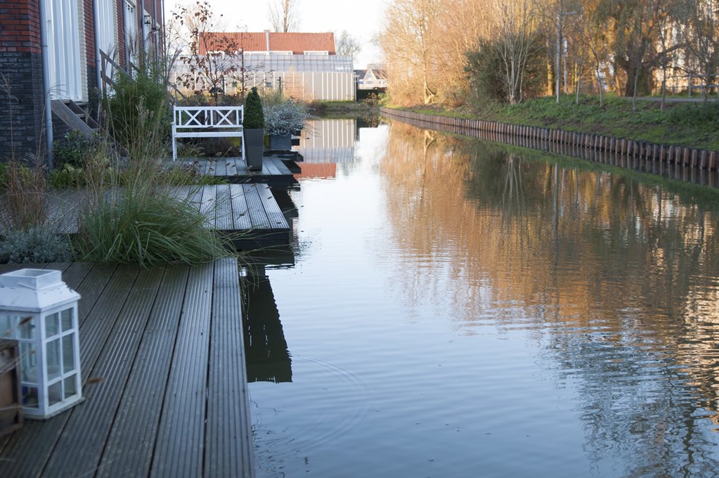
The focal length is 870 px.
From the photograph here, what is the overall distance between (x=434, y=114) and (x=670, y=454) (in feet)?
106

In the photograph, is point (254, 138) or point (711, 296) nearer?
point (711, 296)

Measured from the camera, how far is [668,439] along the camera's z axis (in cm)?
377

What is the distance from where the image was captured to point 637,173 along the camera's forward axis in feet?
49.4

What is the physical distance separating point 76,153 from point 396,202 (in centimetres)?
416

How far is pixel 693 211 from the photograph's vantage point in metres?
10.5

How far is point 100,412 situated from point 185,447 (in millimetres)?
412

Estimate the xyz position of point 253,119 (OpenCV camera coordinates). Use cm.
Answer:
(-162, -183, 1320)

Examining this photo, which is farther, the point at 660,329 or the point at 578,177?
the point at 578,177

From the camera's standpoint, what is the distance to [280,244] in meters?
6.35

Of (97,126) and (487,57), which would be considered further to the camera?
(487,57)

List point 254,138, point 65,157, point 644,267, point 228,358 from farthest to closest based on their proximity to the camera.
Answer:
point 254,138
point 65,157
point 644,267
point 228,358

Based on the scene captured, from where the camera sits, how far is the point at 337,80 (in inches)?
1946

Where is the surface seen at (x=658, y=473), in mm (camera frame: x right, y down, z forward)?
(1196, 938, 3469)

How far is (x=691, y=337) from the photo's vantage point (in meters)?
5.23

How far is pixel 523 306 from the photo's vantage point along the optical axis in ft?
19.5

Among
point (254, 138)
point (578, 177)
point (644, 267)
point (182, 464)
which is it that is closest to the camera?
point (182, 464)

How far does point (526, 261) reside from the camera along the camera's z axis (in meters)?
7.36

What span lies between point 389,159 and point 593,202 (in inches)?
303

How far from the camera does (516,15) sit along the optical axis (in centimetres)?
2998

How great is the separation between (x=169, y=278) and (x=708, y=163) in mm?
12938

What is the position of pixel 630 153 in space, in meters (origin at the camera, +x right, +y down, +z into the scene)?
(5.78, -1.82, 18.40)

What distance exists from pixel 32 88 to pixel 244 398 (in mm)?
6844
